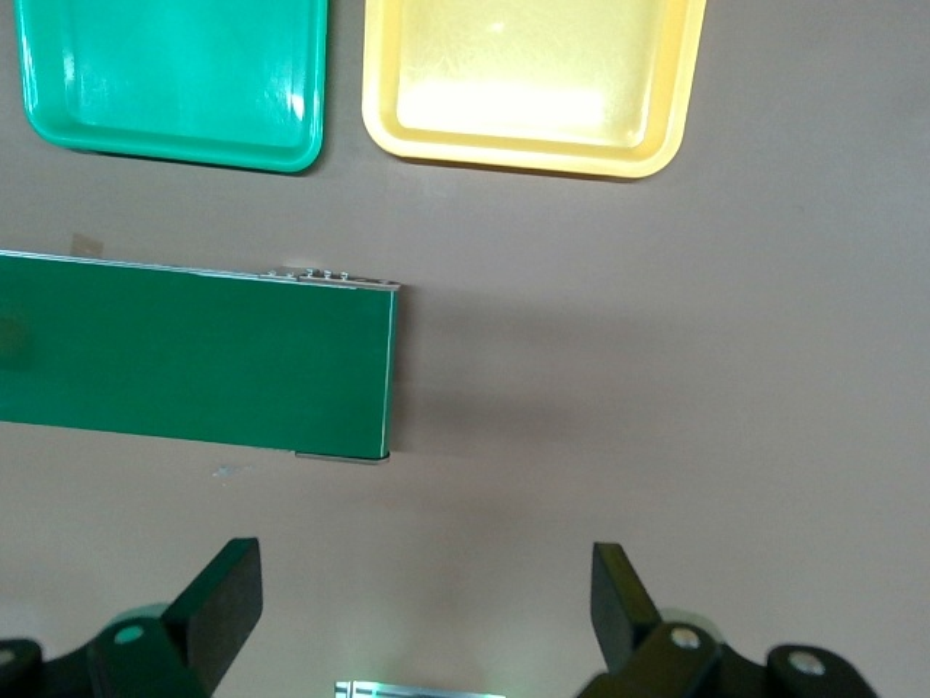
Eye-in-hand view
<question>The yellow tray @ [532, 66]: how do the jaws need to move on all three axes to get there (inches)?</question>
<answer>2.7 inches right, then 10.3 inches up, then 13.4 inches forward</answer>
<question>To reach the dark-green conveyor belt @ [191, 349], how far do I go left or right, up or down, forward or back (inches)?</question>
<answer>8.7 inches left, then 1.0 inches up, then 12.4 inches forward</answer>
